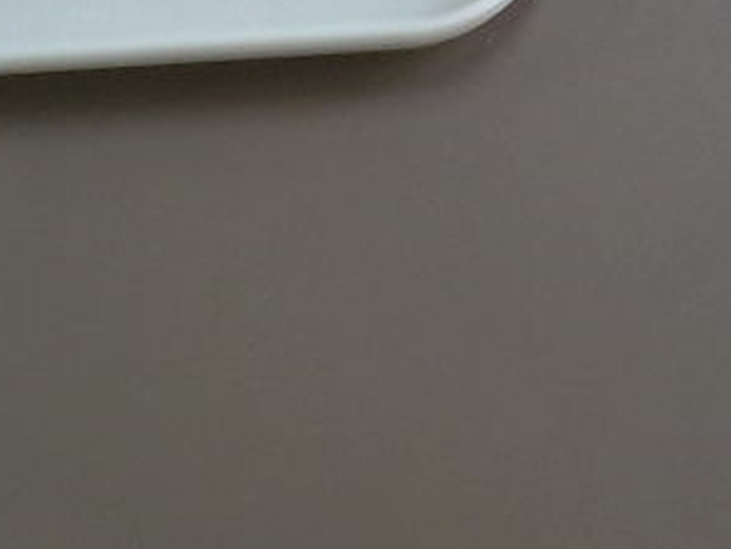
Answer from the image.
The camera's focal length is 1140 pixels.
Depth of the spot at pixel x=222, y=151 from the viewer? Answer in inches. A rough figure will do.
around 10 in

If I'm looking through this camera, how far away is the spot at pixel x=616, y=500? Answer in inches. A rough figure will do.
around 9 in

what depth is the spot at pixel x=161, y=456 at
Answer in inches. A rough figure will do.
around 10 in

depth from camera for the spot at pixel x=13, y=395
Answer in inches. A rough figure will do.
around 10 in

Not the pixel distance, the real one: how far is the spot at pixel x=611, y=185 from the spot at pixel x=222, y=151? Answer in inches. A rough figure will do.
around 3 in

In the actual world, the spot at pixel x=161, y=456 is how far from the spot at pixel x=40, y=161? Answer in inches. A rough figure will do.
around 3 in

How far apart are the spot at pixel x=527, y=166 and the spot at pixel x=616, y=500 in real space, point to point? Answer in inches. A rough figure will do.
around 3 in

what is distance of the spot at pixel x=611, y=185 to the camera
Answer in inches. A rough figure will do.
around 10 in

